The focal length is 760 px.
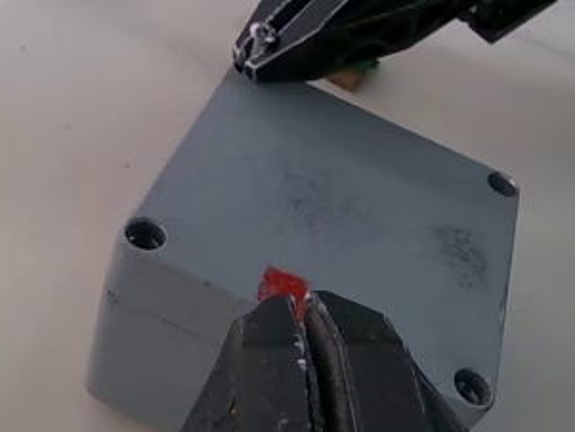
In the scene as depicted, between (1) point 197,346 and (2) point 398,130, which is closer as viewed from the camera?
(1) point 197,346

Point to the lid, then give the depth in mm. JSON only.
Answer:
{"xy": [335, 213], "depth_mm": 159}

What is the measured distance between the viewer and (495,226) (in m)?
0.17

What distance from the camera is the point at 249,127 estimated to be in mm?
166

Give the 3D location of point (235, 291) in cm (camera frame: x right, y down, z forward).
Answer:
(-1.0, 1.4, 13.9)

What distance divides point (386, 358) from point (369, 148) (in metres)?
0.10

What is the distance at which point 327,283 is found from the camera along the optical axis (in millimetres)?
146

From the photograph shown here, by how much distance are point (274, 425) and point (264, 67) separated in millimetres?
127

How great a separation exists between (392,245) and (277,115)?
4.2 cm

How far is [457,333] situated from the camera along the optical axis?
0.491 ft

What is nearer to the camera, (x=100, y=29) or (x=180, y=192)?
(x=180, y=192)

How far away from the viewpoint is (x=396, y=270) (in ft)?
0.51

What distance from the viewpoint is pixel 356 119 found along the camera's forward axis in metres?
0.18

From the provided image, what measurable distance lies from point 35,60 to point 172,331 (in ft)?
0.45

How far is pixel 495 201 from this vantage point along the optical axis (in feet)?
0.58

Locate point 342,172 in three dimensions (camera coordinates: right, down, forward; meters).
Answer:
(0.012, -0.009, 0.167)

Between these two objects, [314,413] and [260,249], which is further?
[260,249]

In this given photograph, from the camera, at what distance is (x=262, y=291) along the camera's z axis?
13.9 cm
